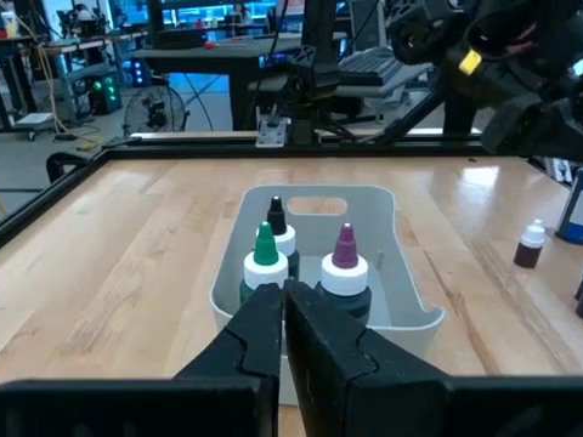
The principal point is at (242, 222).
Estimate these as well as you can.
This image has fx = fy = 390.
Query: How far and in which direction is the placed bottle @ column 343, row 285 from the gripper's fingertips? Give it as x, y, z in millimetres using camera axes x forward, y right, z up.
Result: 126, 50, -19
